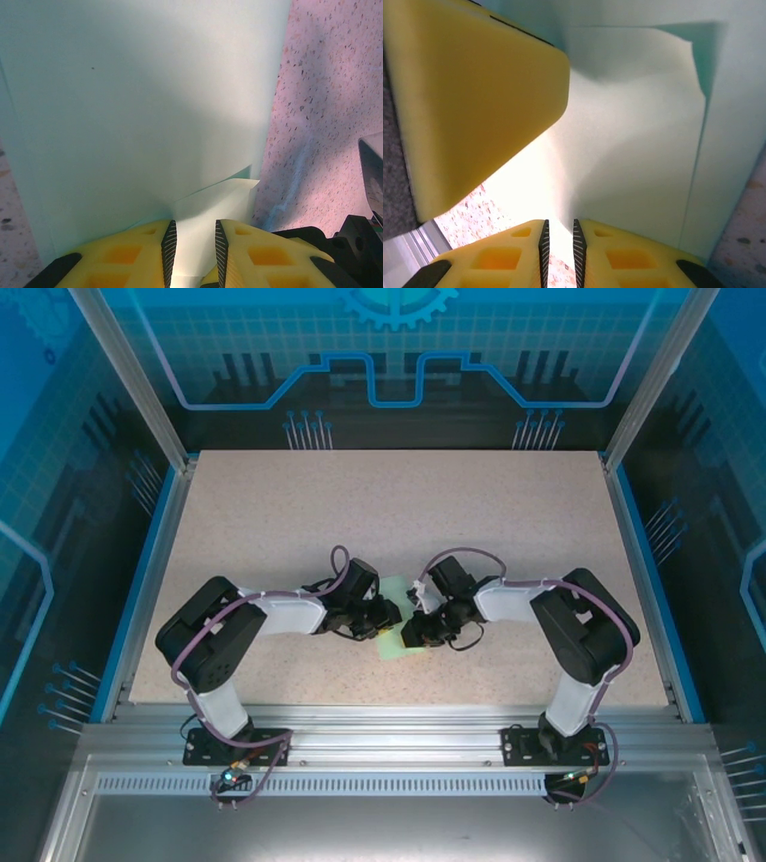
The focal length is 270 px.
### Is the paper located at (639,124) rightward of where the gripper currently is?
Yes

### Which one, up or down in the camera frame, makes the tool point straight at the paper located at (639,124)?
up

